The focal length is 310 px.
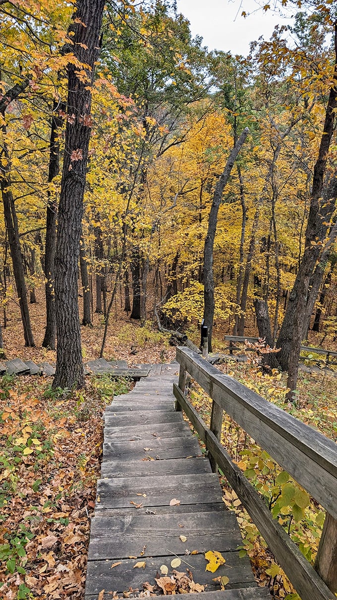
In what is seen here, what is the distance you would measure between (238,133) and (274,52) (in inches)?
346

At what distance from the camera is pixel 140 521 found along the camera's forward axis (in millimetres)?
2592

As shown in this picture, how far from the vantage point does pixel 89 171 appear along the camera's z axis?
9.14 m

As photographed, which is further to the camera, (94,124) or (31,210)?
(31,210)

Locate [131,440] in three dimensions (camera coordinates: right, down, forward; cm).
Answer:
(-49, 187, 411)

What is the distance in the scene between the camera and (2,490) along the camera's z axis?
3.45 meters

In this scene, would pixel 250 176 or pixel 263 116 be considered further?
pixel 250 176

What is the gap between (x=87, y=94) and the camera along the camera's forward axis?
578 cm

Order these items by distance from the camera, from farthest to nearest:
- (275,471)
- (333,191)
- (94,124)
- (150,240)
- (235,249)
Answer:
1. (235,249)
2. (150,240)
3. (333,191)
4. (94,124)
5. (275,471)

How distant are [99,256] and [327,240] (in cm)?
1263

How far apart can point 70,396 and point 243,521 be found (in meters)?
4.39

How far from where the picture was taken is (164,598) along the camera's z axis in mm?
1885

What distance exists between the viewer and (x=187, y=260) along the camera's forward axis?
17359mm

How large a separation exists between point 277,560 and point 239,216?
57.5ft

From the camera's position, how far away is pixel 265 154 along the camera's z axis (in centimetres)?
1210

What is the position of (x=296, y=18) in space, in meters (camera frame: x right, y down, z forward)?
(3.03, -6.65, 7.30)

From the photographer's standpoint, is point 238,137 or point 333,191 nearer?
point 333,191

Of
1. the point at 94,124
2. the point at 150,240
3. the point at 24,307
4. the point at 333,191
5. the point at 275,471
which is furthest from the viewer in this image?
the point at 150,240

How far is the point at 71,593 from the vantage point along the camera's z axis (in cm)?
231

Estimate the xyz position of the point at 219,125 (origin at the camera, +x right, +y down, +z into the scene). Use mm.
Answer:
(2327, -7991, 14117)

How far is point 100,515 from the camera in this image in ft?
8.80

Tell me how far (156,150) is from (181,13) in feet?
24.5

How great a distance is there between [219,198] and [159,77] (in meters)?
6.56
